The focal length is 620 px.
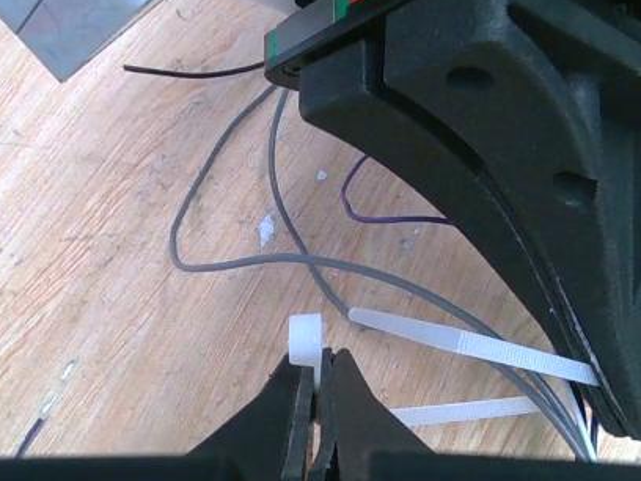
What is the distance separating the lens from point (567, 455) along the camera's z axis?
191mm

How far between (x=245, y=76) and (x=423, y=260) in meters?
0.148

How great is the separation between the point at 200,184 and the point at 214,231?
0.030 meters

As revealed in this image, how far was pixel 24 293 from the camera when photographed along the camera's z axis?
0.951 ft

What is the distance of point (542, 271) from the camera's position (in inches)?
5.19

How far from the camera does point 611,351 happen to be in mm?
135

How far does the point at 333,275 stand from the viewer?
9.86 inches

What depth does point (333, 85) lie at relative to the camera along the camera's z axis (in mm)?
116

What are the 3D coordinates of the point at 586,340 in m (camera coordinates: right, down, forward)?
(0.060, 0.022, 0.136)

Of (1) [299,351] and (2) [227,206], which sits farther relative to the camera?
(2) [227,206]

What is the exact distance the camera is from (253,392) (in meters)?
0.233

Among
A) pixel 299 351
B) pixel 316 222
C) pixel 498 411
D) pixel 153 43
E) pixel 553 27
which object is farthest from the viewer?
pixel 153 43

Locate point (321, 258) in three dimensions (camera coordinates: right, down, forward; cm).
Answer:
(0.0, 0.8, 25.6)

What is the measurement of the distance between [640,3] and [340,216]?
0.165 meters

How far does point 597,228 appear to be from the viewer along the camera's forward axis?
12.0 centimetres

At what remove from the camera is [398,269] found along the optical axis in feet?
0.802

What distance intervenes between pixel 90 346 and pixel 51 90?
0.179 meters

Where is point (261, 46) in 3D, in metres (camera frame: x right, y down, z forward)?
(-0.031, -0.103, 0.336)

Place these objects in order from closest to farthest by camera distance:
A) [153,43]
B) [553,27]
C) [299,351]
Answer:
[553,27], [299,351], [153,43]

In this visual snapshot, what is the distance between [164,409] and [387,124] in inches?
6.59

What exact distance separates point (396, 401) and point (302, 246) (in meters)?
0.080

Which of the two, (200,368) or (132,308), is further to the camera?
(132,308)

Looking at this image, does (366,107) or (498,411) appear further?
(498,411)
